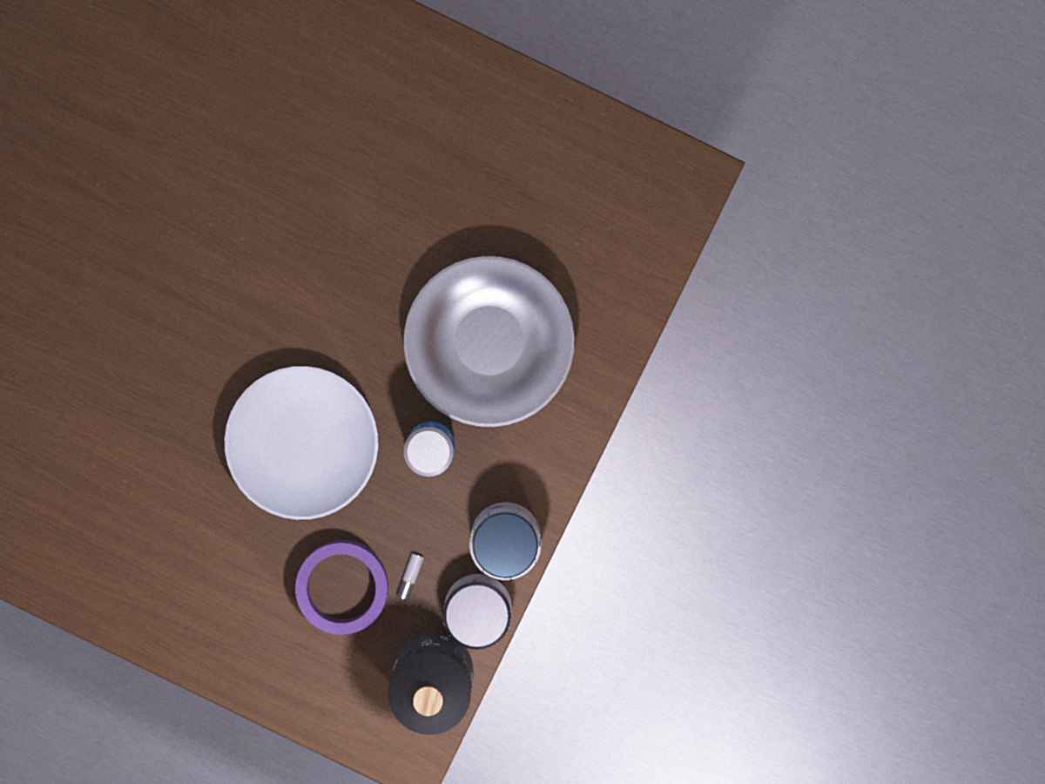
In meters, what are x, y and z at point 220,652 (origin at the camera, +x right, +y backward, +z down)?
(-0.333, -5.089, 0.287)

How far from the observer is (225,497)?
16.675 ft

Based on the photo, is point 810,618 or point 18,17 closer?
point 18,17

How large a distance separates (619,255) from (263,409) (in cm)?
42.7

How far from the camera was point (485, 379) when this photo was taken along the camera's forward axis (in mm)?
5073

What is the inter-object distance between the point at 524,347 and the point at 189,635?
48.9cm

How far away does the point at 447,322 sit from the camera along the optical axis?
507.0 centimetres

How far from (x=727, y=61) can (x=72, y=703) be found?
1180 mm

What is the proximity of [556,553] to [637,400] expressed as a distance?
223mm

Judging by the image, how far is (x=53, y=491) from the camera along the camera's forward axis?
5082 millimetres

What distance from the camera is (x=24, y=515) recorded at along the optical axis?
5.083 meters

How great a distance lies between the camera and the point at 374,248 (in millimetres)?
5071

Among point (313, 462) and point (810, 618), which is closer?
point (313, 462)

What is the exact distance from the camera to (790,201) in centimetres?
591.3

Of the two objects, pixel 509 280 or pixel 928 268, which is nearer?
pixel 509 280

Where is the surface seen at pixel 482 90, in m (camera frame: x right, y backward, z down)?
(-0.045, -5.064, -0.332)

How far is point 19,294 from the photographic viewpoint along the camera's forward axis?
5.074m
